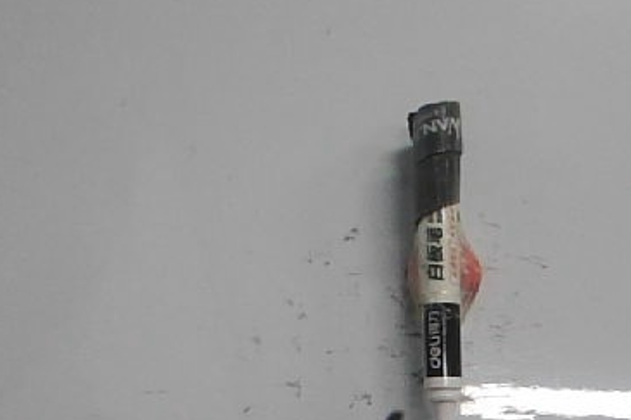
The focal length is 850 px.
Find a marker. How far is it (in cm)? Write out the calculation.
Pixel: (443, 270)
Edge pixels: (408, 280), (479, 280)
Span in pixels = 479 − 408 = 71 px
Physical span ≈ 2.8 cm
Distance from the camera = focal length × physical span / span in pixels = 850 × 2.8 / 71 = 33.5 cm
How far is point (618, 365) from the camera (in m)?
0.340
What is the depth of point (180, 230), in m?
0.353
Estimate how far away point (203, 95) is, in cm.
36.2
